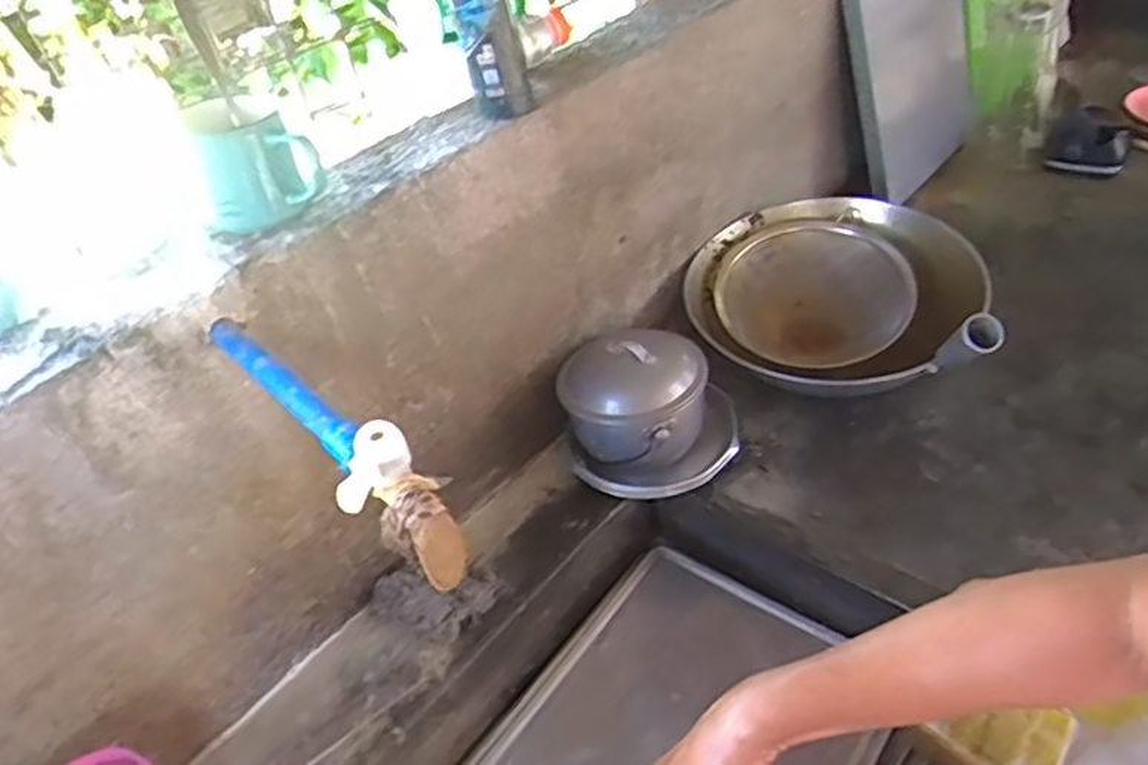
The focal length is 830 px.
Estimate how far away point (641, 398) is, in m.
0.907
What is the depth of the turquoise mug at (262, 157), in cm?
67.5
